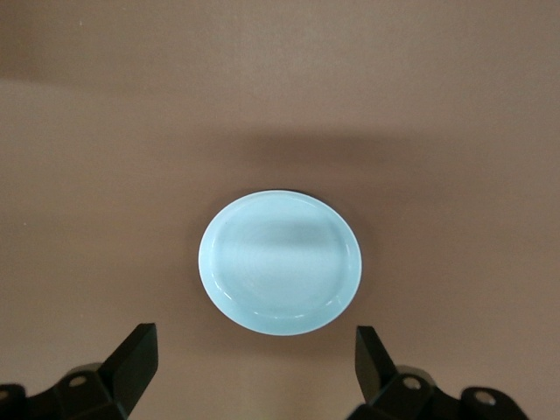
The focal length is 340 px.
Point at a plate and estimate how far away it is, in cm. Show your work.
Position in the image: (281, 258)
Opposite edges: (199, 262), (360, 262)
Apparent span = 360 - 199 = 161 px
Actual span ≈ 18.5 cm
Distance = focal length · actual span / apparent span = 340 · 18.5 / 161 = 39.1 cm
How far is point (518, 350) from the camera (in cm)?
41.6
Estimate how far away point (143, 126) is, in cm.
36.3
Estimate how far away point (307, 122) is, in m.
0.349
